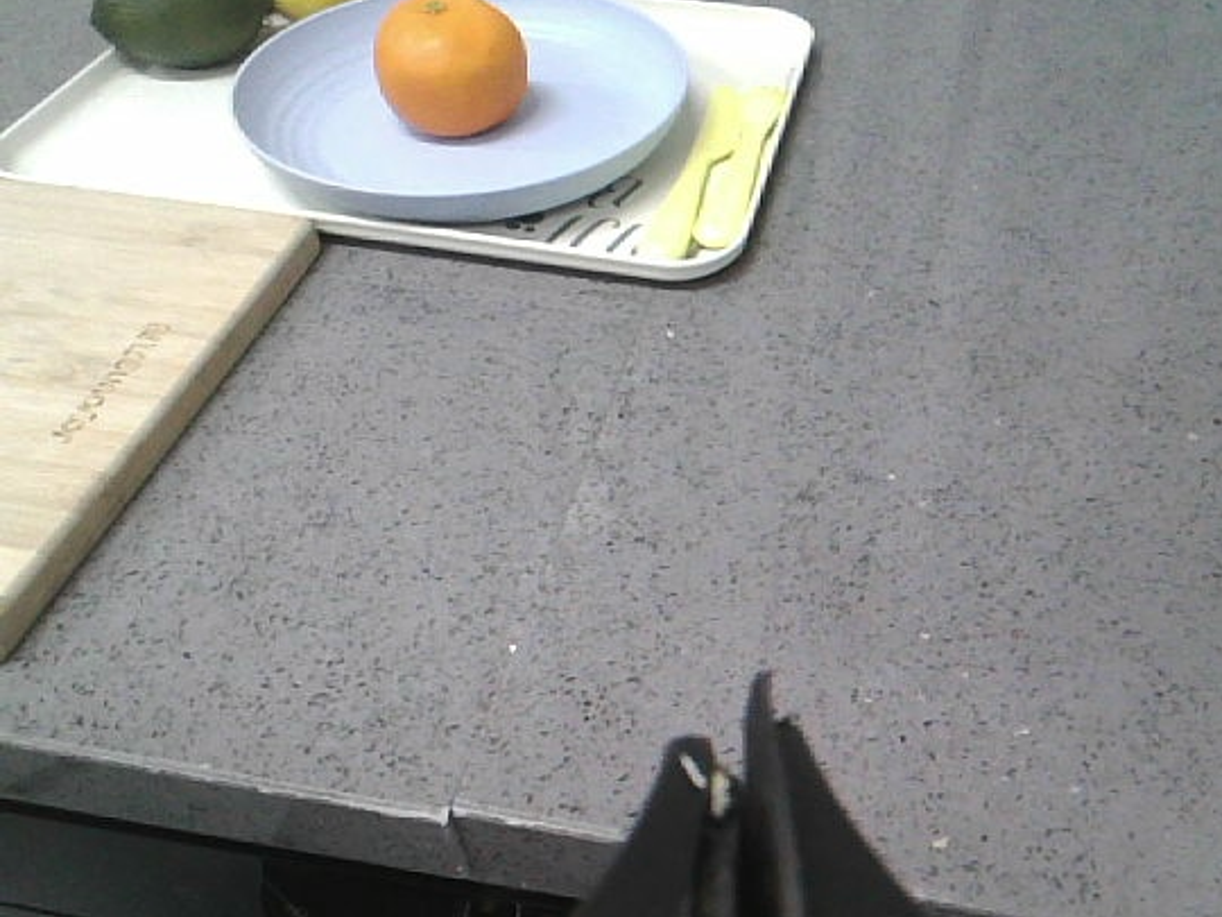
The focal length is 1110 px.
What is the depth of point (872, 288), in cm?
49.3
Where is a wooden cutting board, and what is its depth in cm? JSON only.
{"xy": [132, 295], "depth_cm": 46.8}
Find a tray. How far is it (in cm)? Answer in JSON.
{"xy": [123, 130], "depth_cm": 57.8}
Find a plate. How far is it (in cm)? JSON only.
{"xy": [605, 69], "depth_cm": 61.8}
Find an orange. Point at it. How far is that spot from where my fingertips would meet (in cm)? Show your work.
Where the fingertips would meet: at (745, 818), depth ≈ 11.7 cm
Orange: at (449, 57), depth ≈ 52.6 cm
Ahead = object depth - fingertip depth = 52.6 - 11.7 = 40.9 cm
Right of the fingertips ≈ -12.9 cm
Down from the fingertips ≈ -24.5 cm
Straight-line distance = √(ahead² + right² + down²) = √(40.9² + (-12.9)² + (-24.5)²) = 49.4 cm
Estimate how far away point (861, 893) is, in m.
0.082
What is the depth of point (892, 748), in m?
0.336
